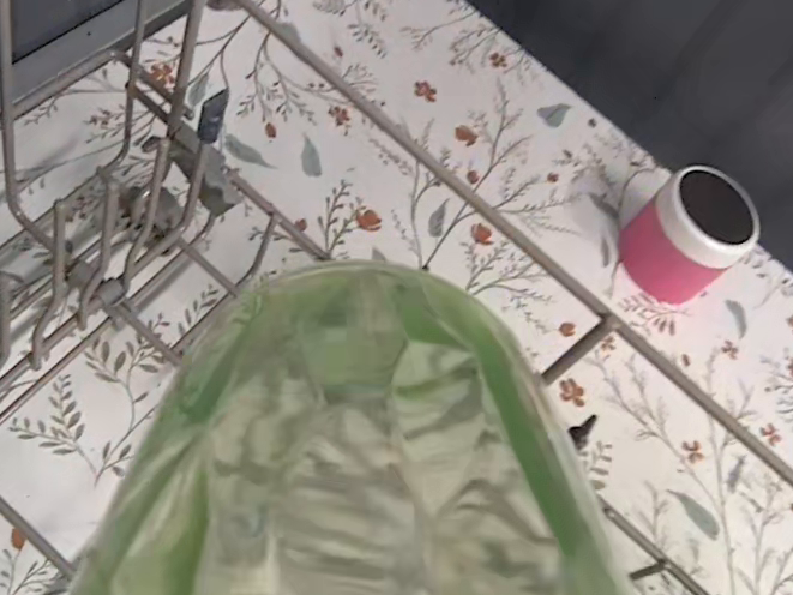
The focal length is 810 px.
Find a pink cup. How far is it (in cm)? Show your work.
Pixel: (685, 239)
Endpoints: (651, 198), (723, 270)
Apparent span = √((723 − 651)² + (270 − 198)²) = 102 px
Actual span ≈ 5.8 cm
Distance from the camera = focal length × actual span ÷ apparent span = 810 × 5.8 ÷ 102 = 46.1 cm
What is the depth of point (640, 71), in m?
0.604
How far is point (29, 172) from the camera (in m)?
0.423
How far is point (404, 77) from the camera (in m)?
0.542
